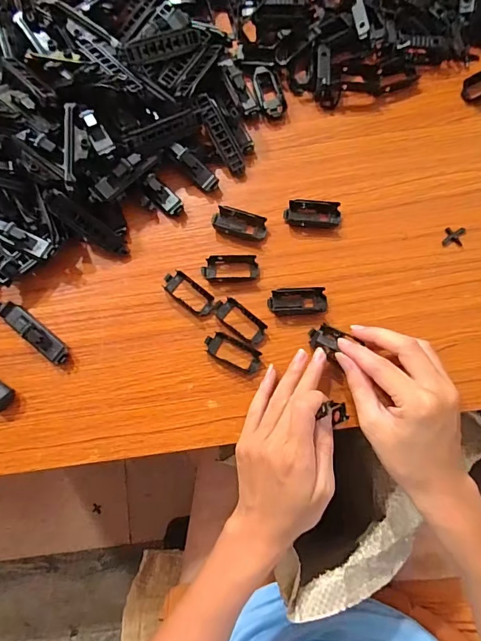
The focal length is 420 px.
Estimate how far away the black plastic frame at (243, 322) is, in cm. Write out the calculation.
Endpoints: (217, 304), (263, 341)
True size ≈ 5.1 cm
Apparent size = √((263 - 217)² + (341 - 304)²) = 59 px
Distance = focal length · true size / apparent size = 420 · 5.1 / 59 = 36.3 cm
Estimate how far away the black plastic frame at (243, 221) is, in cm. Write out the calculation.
Endpoints: (213, 216), (267, 233)
True size ≈ 5.1 cm
Apparent size = √((267 - 213)² + (233 - 216)²) = 57 px
Distance = focal length · true size / apparent size = 420 · 5.1 / 57 = 37.6 cm
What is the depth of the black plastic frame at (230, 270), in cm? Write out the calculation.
Endpoints: (201, 269), (259, 268)
True size ≈ 5.2 cm
Apparent size = √((259 - 201)² + (269 - 268)²) = 58 px
Distance = focal length · true size / apparent size = 420 · 5.2 / 58 = 37.7 cm
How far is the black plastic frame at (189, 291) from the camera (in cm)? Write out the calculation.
Endpoints: (165, 276), (212, 312)
True size ≈ 5.3 cm
Apparent size = √((212 - 165)² + (312 - 276)²) = 59 px
Distance = focal length · true size / apparent size = 420 · 5.3 / 59 = 37.7 cm
